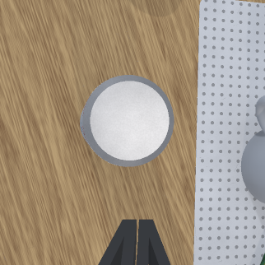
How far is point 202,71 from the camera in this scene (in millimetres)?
356

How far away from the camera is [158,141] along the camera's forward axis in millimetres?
214

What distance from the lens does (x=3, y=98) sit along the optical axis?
33.0 cm

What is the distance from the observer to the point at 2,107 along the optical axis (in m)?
0.33

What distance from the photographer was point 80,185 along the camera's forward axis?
341 mm

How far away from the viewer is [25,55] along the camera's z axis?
332 mm

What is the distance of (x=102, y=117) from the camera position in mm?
209

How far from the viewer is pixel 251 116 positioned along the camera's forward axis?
0.36 meters

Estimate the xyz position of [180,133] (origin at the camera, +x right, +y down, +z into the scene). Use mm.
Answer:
(46, 1, 354)

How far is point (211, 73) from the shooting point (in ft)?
1.17
